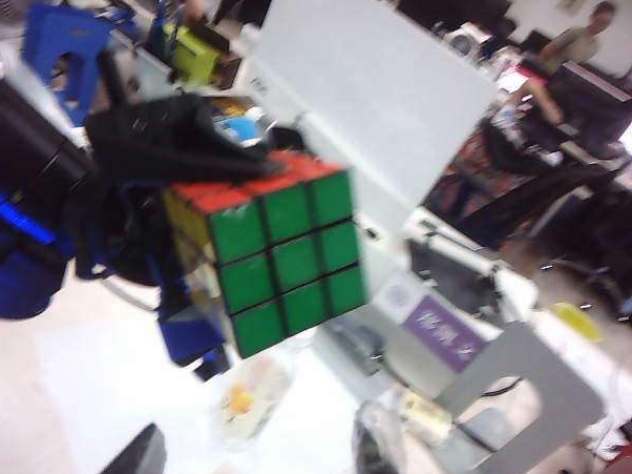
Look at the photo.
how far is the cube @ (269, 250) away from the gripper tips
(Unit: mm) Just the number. 75
